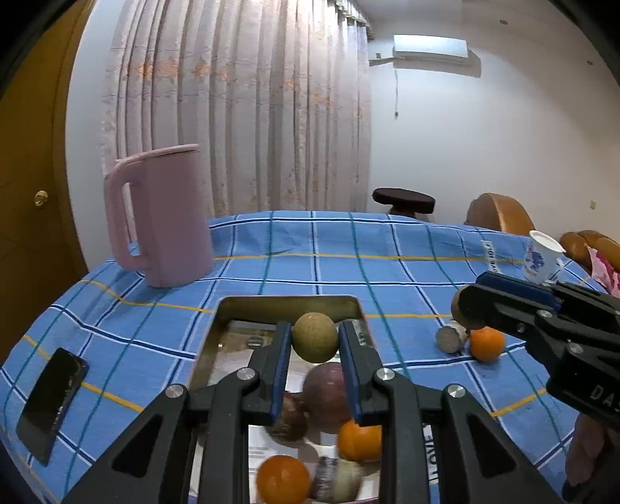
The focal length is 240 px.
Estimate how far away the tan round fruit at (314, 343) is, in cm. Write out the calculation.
Actual size ≈ 2.6 cm
Opposite edges: (314, 312), (314, 363)
Size in pixels = 363 - 312 = 51 px
Distance = focal length · actual size / size in pixels = 240 · 2.6 / 51 = 12.2 cm
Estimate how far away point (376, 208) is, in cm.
256.3
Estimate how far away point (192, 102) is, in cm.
74.8
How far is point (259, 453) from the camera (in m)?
0.136
